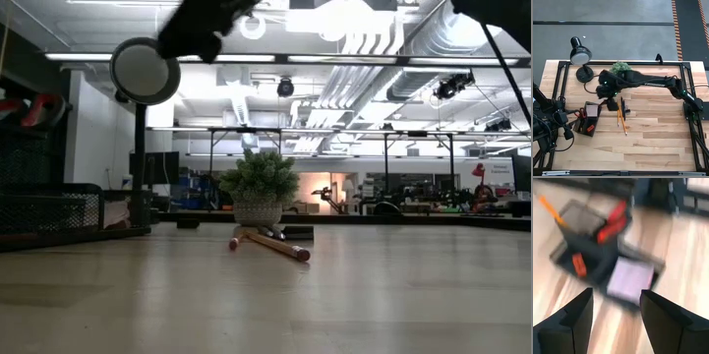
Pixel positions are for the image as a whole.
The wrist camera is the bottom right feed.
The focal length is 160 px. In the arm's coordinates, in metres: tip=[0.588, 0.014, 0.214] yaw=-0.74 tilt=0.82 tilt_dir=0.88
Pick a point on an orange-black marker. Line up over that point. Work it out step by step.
Orange-black marker: pixel (578, 263)
Going straight down, the gripper lands at: (615, 325)
Gap right in the picture ≈ -0.075 m
Gap up in the picture ≈ 0.122 m
Picture right, in the arm's axes = (cos(yaw), sin(yaw)) = (cos(-0.74), sin(-0.74)) = (0.738, -0.674)
Picture up, in the arm's axes = (-sin(yaw), cos(yaw)) = (0.674, 0.738)
Move = gap right × picture right + gap up × picture up = -0.075 × (0.738, -0.674) + 0.122 × (0.674, 0.738) = (0.027, 0.141) m
New position = tip + move = (0.588, 0.014) + (0.027, 0.141) = (0.615, 0.155) m
Length of the move = √(0.027² + 0.141²) = 0.144 m
Lined up before the move (within 0.02 m)? 0.144 ≥ 0.02, so no
